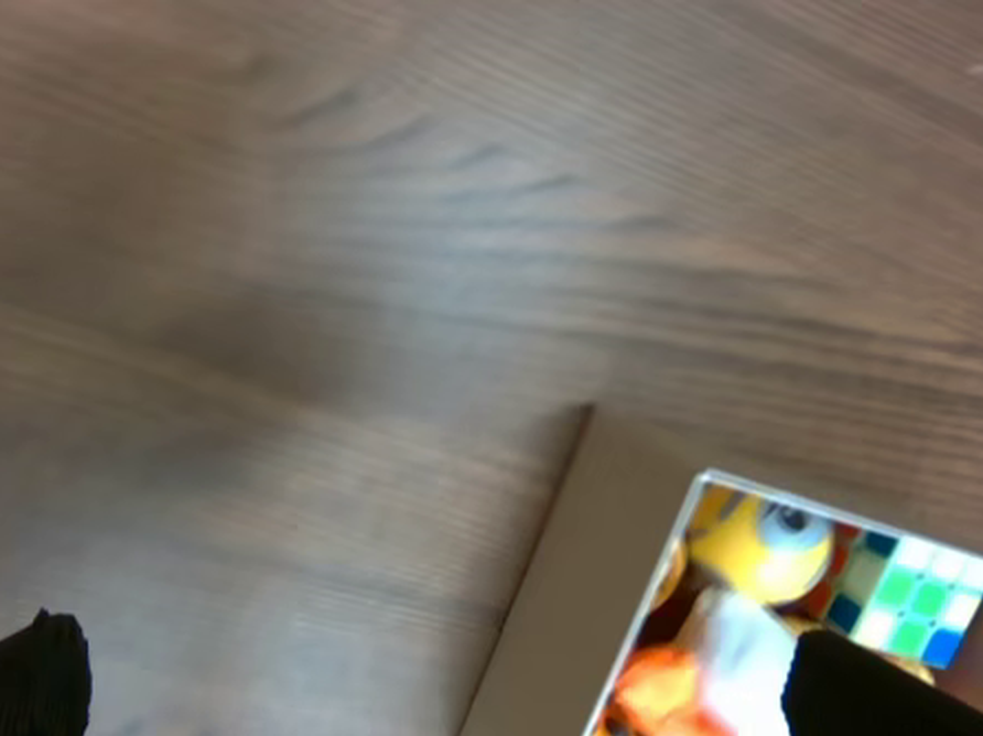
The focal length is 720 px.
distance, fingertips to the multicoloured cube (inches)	11.7
